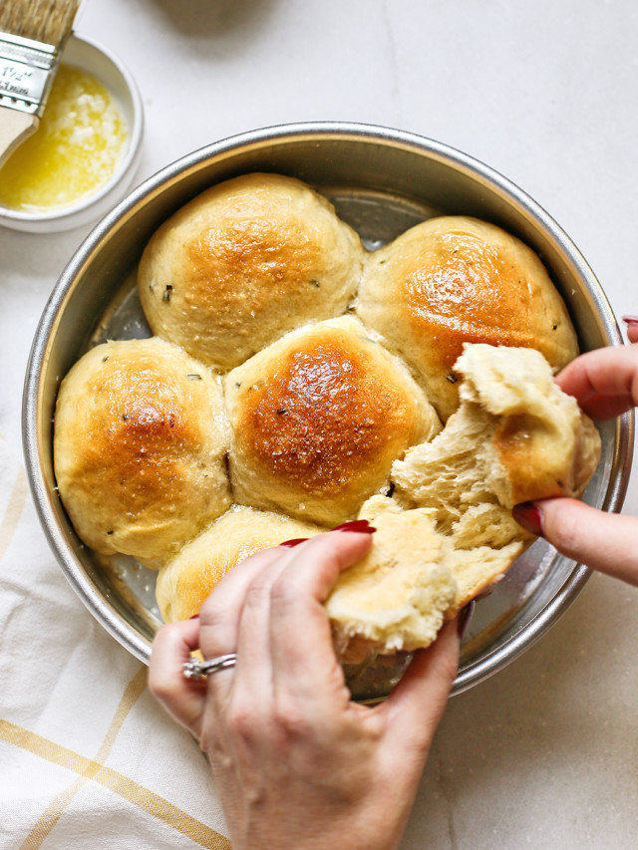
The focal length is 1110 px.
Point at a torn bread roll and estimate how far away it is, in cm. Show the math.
Position in the image: (464, 503)
Edges: (347, 659), (550, 369)
Span in pixels = sqrt((550 - 347)**2 + (659 - 369)**2) = 354 px
Actual span ~ 13.0 cm
Distance from the camera = focal length * actual span / span in pixels = 1110 * 13.0 / 354 = 40.8 cm
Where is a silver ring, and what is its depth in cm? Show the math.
Position in the image: (207, 666)
Edges: (183, 673), (236, 658)
Span in pixels = sqrt((236 - 183)**2 + (673 - 658)**2) = 55 px
Actual span ~ 1.9 cm
Distance from the camera = focal length * actual span / span in pixels = 1110 * 1.9 / 55 = 38.3 cm
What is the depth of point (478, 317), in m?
0.46
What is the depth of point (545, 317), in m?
0.47
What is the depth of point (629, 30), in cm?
55.7
